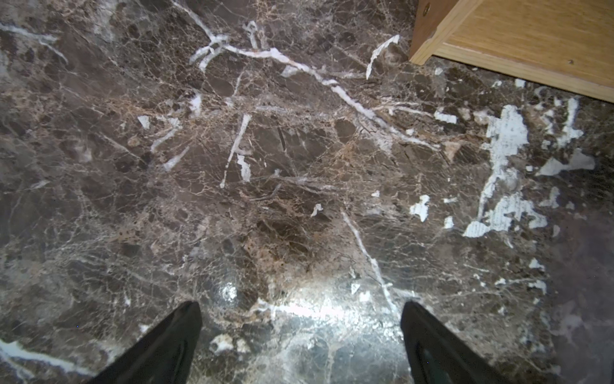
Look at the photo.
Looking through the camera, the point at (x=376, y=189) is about 0.164 meters away.
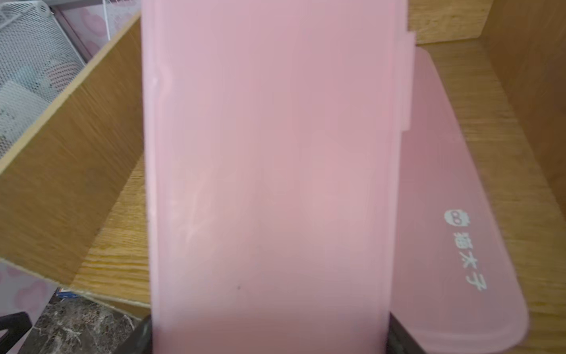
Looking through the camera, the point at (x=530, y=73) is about 0.189 meters away.
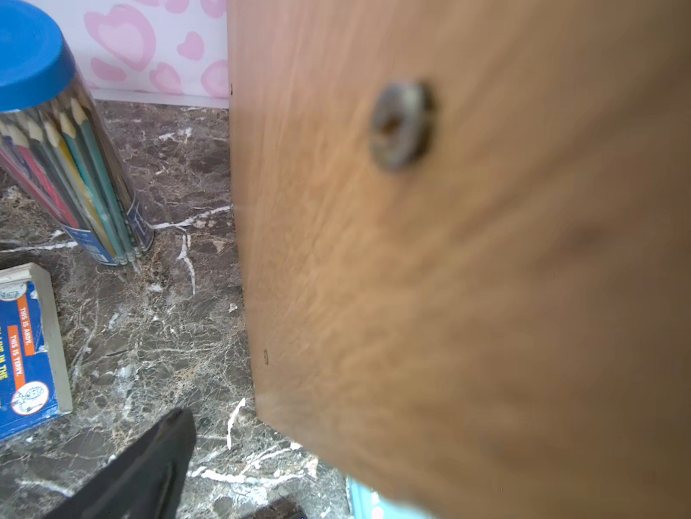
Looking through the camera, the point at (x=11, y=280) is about 0.233 meters away.
